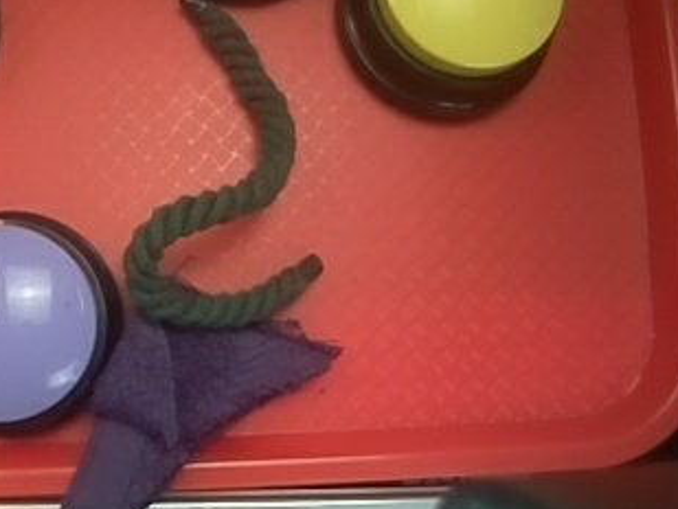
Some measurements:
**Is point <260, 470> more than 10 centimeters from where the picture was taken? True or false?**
true

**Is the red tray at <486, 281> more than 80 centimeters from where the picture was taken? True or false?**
false

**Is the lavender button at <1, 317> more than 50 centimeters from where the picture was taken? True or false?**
false

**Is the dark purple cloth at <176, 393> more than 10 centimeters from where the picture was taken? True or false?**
true

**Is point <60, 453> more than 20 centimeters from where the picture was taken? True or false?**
true

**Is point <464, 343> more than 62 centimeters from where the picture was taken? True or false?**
false

